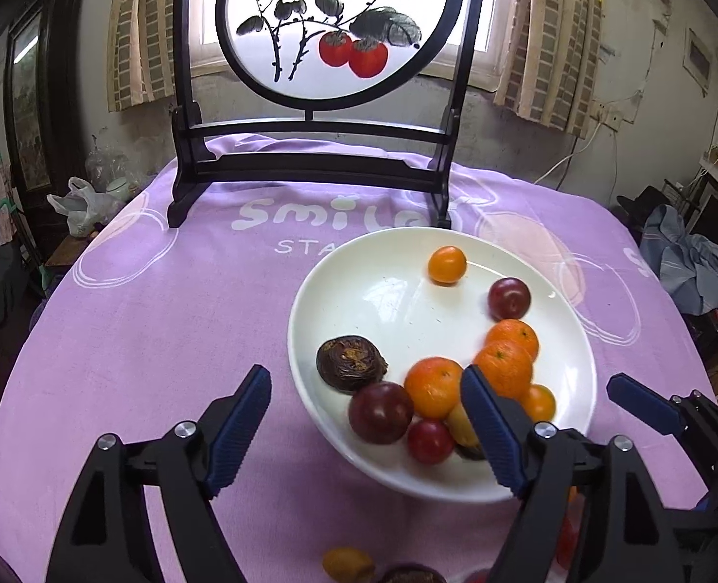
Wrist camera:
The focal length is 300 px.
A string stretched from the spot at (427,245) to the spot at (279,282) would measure 150 millimeters.
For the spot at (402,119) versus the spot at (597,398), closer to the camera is the spot at (597,398).
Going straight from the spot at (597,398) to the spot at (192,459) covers 308 millimeters.
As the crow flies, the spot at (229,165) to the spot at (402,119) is 703 millimeters.
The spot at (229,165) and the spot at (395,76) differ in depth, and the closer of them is the spot at (395,76).
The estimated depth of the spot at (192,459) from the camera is 63 millimeters.
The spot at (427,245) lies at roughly 296 millimeters from the camera.
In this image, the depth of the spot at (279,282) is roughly 268 millimeters.
